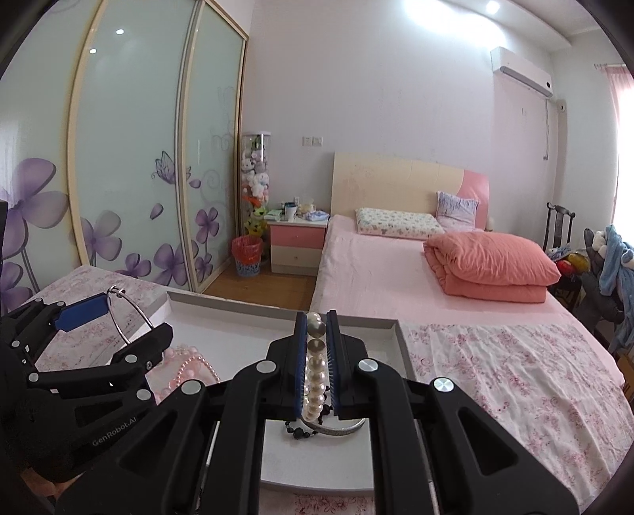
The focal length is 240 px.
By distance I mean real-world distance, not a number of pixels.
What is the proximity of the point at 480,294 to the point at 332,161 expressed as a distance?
1575mm

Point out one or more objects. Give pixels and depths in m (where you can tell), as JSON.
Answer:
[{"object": "bangle", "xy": [131, 312]}, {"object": "tray", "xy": [277, 317], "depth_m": 0.299}, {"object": "white pearl bracelet", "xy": [314, 368]}]

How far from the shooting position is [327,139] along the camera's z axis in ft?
6.297

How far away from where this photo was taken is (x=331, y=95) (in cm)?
176.8

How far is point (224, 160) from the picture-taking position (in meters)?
1.820

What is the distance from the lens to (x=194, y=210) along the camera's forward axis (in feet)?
4.923

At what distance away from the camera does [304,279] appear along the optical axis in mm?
1960

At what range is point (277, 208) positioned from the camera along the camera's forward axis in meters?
2.125

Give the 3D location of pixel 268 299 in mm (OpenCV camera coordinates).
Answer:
(-337, 293, 1666)

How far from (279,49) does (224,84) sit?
657mm

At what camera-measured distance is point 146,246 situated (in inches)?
42.99

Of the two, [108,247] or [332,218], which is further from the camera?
[332,218]

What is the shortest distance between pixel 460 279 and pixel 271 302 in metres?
1.195

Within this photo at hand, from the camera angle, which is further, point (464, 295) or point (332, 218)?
point (332, 218)

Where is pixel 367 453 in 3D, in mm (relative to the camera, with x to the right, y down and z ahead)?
(43, 164, 152)

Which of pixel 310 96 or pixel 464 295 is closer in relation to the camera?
pixel 464 295

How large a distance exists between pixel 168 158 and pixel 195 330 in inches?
51.67

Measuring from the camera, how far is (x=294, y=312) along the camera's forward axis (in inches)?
11.66
